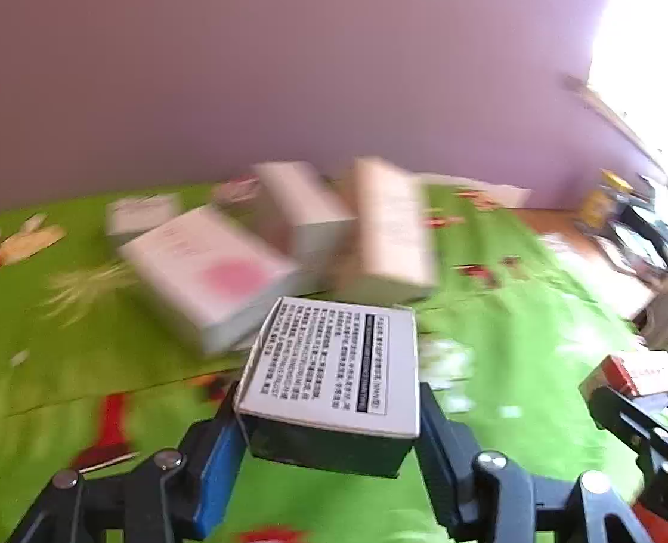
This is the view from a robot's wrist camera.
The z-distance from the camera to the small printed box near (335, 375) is 10 centimetres.
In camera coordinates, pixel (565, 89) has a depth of 50 centimetres.
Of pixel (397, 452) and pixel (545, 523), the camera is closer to pixel (545, 523).
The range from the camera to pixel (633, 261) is 60 centimetres.
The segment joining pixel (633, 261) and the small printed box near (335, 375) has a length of 81 centimetres.
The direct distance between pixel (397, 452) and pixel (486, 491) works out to 3 centimetres.
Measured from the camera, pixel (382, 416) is 9 centimetres away.
